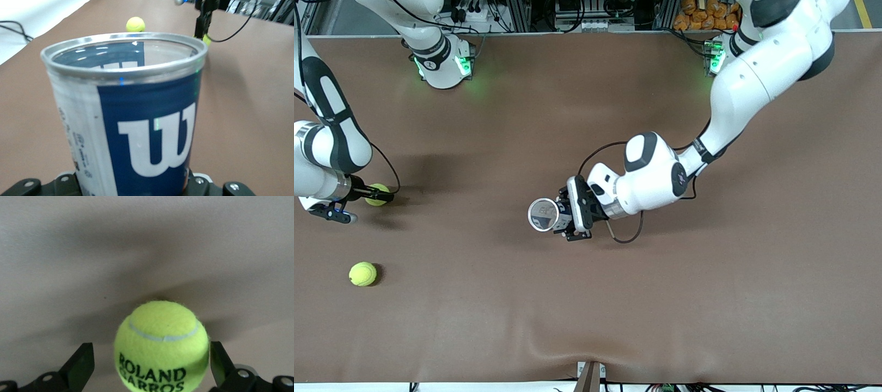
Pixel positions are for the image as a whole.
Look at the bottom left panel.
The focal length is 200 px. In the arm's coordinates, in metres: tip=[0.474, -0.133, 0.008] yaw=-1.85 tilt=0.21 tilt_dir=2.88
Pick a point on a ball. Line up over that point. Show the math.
Ball: pixel (161, 347)
Spot straight below the gripper: (153, 338)
Error right in the image ≈ 0.008 m
Error up in the image ≈ 0.031 m (measured parallel to the ground, though from here the point appears below the landing spot)
Image right, in the arm's axes = (cos(yaw), sin(yaw)) = (cos(-1.85), sin(-1.85)) = (-0.276, -0.961)
Image up, in the arm's axes = (-sin(yaw), cos(yaw)) = (0.961, -0.276)
Move = error right * image right + error up * image up = 0.008 * (-0.276, -0.961) + 0.031 * (0.961, -0.276) = (0.028, -0.016) m
Target = tip + move = (0.474, -0.133) + (0.028, -0.016) = (0.502, -0.149) m
Distance to move = sqrt(0.028^2 + (-0.016)^2) = 0.032 m
Lined up before moving (within 0.02 m)? 0.032 >= 0.02, so no
